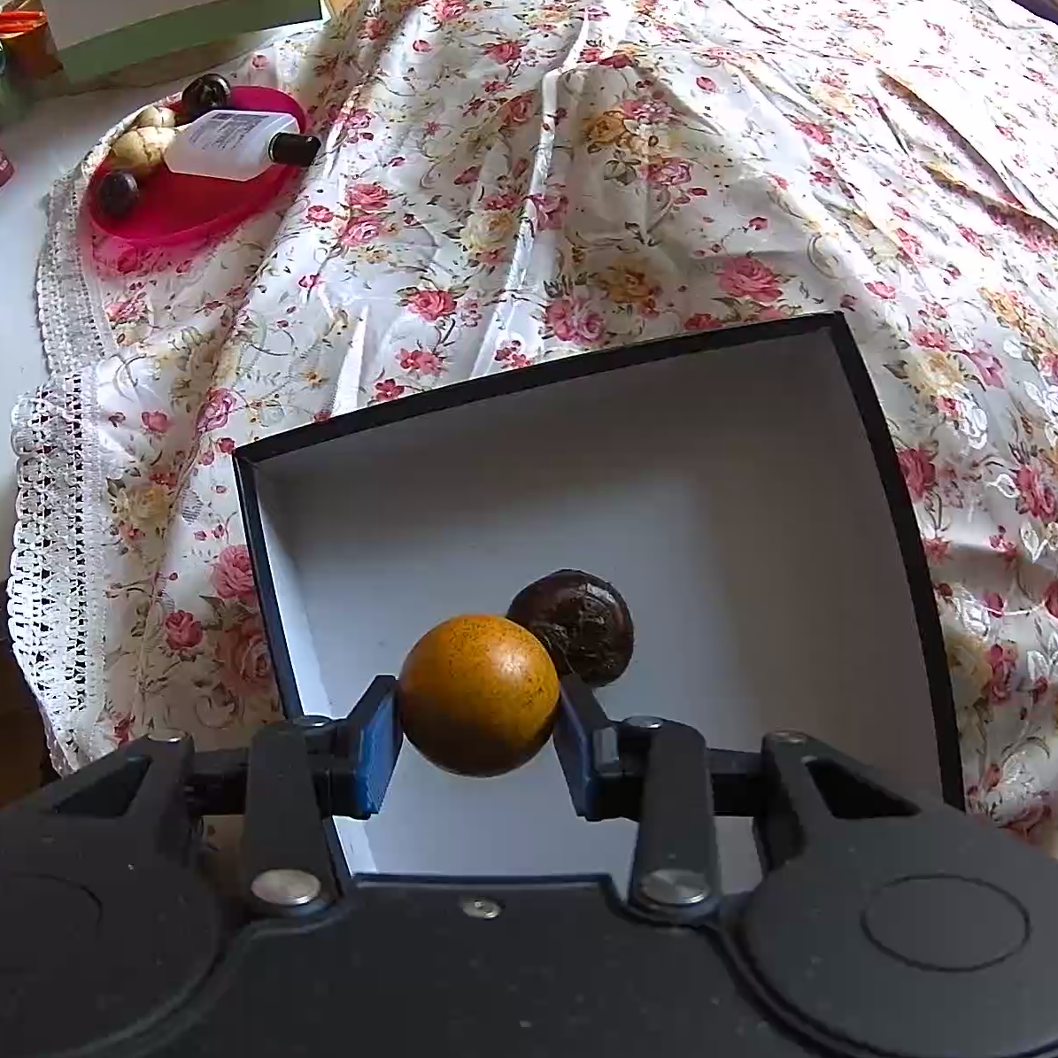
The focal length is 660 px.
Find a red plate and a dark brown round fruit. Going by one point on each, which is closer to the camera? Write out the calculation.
Red plate: at (186, 192), depth ≈ 39.5 cm
Dark brown round fruit: at (575, 621), depth ≈ 20.8 cm
Depths: 20.8 < 39.5
Closer to the camera: dark brown round fruit
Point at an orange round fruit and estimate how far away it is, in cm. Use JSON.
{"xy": [478, 706], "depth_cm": 12.8}
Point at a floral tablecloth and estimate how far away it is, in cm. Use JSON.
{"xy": [655, 183], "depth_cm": 27.9}
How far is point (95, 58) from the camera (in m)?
0.406
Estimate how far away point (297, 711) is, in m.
0.194
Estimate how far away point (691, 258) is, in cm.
26.7
